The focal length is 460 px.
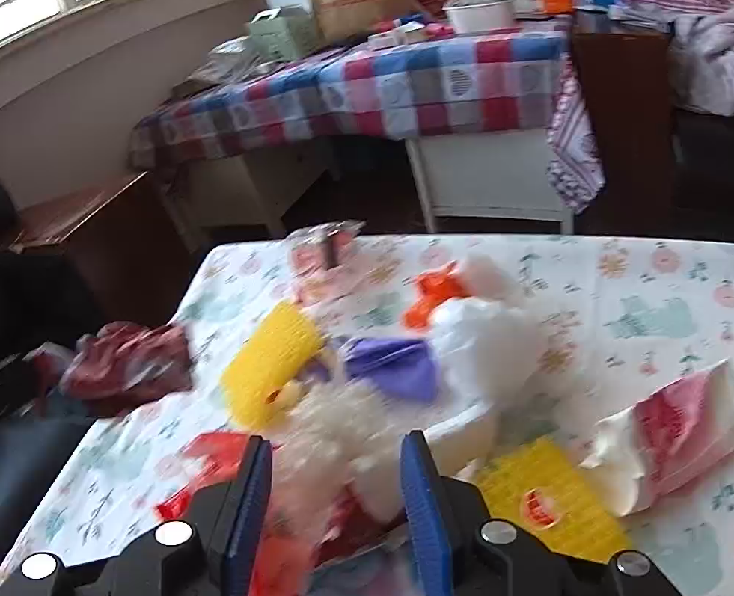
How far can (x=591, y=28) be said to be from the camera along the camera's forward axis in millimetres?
704

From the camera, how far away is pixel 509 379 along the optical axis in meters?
0.23

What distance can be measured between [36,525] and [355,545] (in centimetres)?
25.3

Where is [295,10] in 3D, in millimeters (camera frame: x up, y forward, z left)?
(856, 1164, 196)

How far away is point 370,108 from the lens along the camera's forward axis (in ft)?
3.24

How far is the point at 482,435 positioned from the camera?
0.22 metres

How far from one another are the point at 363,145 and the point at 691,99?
1174 millimetres

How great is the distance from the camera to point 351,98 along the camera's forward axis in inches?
38.84

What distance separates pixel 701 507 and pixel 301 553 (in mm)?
201

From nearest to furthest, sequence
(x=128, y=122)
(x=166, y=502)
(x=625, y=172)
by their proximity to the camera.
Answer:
(x=166, y=502), (x=625, y=172), (x=128, y=122)

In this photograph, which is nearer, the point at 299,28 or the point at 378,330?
the point at 378,330

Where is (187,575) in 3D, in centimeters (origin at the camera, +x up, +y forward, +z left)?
(-4.8, 6.5, 3.1)

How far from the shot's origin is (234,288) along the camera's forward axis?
1.383 feet

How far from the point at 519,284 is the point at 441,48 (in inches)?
28.92

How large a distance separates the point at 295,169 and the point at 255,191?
0.22 metres

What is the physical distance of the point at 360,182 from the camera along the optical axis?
1655mm

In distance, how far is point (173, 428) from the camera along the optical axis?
1.003 feet

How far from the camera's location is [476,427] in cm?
22.1

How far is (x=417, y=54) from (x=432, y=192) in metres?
0.38

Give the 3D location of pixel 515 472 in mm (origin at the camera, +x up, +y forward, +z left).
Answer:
(-80, 197, -71)

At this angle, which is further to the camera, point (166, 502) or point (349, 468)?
point (166, 502)

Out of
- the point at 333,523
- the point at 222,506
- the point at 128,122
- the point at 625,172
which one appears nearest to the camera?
the point at 222,506

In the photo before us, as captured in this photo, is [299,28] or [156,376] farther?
[299,28]
